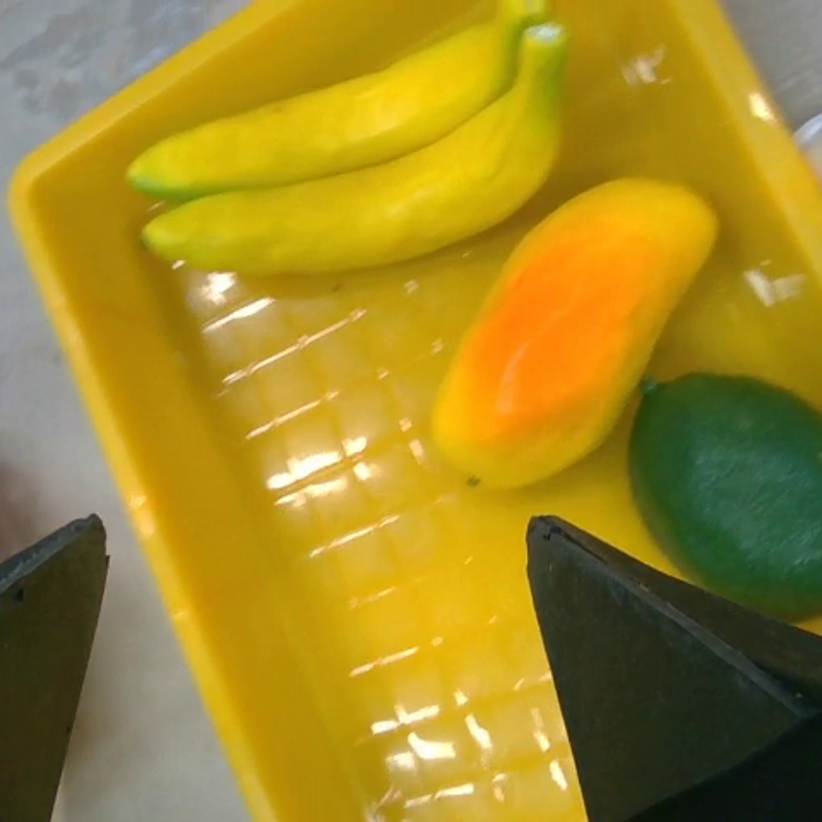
Tapping the mango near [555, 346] on its right edge sends it which way, away from the centre or toward the centre of the image?
=> Toward the centre.
Would lifting the mango straight up in the picture leave it on the right side of the image?
=> Yes.
